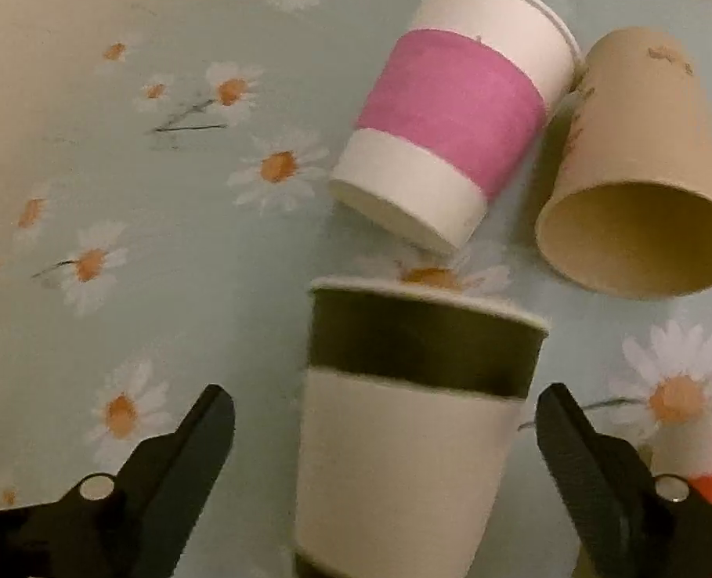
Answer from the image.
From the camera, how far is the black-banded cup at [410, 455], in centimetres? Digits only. 11.0
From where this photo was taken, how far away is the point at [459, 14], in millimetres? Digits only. 144
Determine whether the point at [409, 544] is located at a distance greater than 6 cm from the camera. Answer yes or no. Yes
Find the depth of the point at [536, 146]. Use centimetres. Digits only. 19.0
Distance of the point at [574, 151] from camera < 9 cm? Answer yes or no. No
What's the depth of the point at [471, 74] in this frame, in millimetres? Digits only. 143
